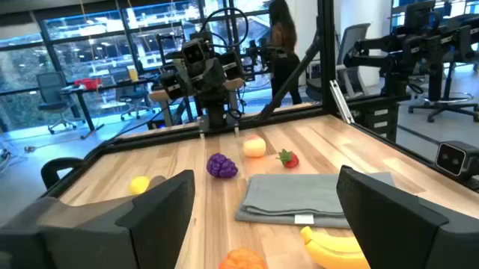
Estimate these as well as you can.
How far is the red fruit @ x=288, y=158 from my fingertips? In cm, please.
38
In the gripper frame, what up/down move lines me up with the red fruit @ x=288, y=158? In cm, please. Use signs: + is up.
-15
